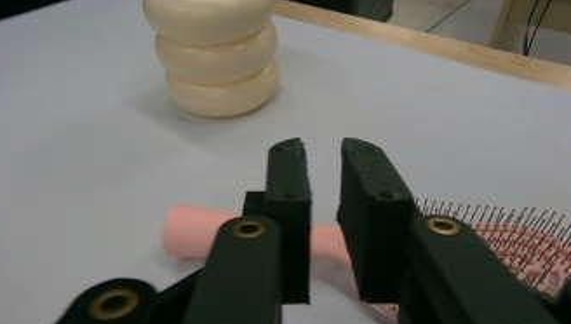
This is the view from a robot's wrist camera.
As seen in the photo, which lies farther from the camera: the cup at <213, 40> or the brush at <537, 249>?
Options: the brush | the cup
the cup
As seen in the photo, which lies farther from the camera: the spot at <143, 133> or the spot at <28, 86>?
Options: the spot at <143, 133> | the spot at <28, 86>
the spot at <28, 86>
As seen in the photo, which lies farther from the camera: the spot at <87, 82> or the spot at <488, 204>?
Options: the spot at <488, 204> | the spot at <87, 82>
the spot at <87, 82>
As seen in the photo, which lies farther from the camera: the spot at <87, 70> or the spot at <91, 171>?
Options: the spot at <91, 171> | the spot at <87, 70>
the spot at <87, 70>
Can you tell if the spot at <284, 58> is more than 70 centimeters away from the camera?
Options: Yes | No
No
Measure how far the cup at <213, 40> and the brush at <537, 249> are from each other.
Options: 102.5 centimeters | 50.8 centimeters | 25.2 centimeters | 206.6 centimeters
25.2 centimeters
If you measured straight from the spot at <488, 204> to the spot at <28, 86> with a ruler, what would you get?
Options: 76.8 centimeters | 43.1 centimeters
43.1 centimeters
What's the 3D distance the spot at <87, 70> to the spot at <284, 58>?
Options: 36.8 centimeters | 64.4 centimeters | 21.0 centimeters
21.0 centimeters
